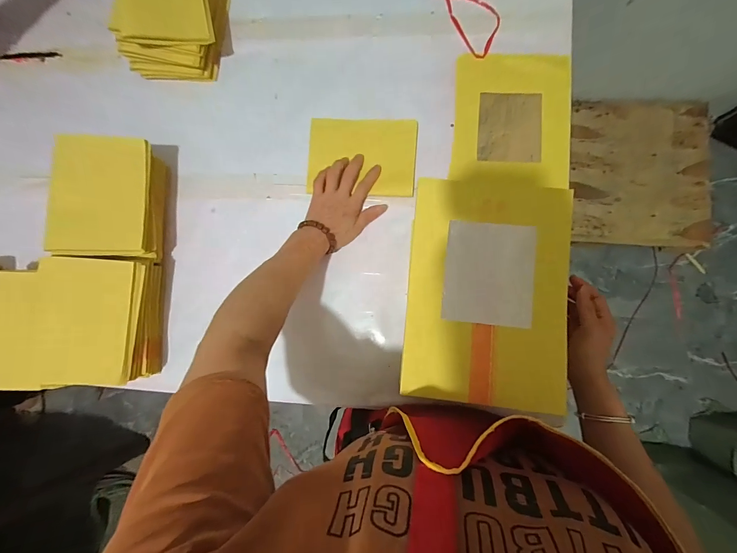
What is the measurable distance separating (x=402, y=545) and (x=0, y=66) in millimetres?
942

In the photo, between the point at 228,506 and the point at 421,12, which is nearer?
the point at 228,506

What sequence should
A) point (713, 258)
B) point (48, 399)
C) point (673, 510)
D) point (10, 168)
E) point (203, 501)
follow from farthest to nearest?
point (48, 399), point (713, 258), point (10, 168), point (673, 510), point (203, 501)

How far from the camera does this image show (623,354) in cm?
131.5

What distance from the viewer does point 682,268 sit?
130.8 centimetres

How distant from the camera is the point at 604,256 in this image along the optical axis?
4.376 feet

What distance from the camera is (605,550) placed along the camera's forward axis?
187 mm

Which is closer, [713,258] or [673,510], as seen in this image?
[673,510]

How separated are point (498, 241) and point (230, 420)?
294mm

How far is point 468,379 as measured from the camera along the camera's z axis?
33.2cm

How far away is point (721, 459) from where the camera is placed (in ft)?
3.626

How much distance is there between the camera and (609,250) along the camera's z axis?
132.3cm

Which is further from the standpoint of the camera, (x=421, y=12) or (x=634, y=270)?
(x=634, y=270)

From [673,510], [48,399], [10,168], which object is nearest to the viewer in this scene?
[673,510]

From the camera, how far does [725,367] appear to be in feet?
4.249

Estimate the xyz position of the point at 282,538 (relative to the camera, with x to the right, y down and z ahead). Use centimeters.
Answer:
(-4.6, 14.0, 17.8)

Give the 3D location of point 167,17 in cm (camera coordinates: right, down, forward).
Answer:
(-30.2, -38.9, 50.1)

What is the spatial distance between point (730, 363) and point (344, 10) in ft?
5.936

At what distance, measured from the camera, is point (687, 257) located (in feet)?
4.249

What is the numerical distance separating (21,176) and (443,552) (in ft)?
3.038

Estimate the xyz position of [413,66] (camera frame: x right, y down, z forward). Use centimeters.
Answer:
(7.4, -34.6, 54.9)

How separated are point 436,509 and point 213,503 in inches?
4.93

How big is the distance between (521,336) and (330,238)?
0.875 ft
